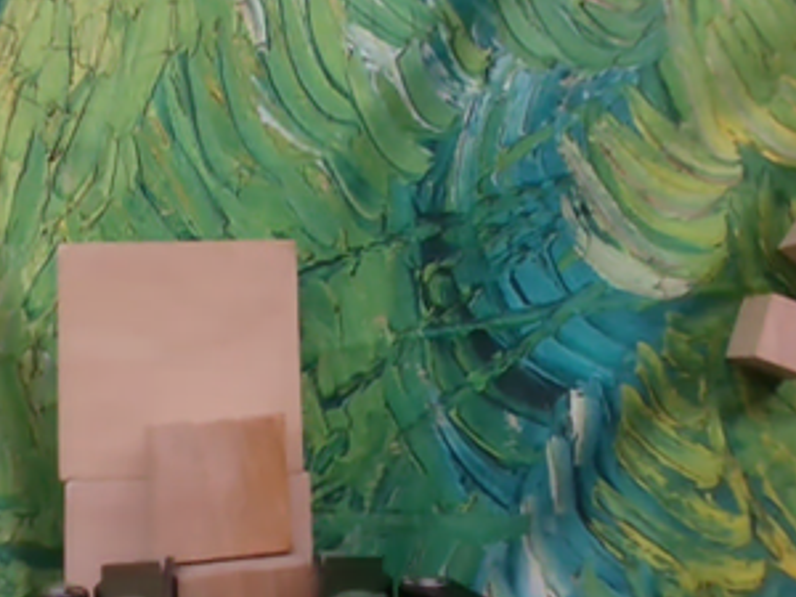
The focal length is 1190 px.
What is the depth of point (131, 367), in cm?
29.9
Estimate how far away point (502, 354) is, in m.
0.36
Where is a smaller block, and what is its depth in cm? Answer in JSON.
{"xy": [781, 332], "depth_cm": 35.3}
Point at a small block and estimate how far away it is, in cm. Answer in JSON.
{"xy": [104, 500], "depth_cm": 29.4}
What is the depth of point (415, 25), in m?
0.37
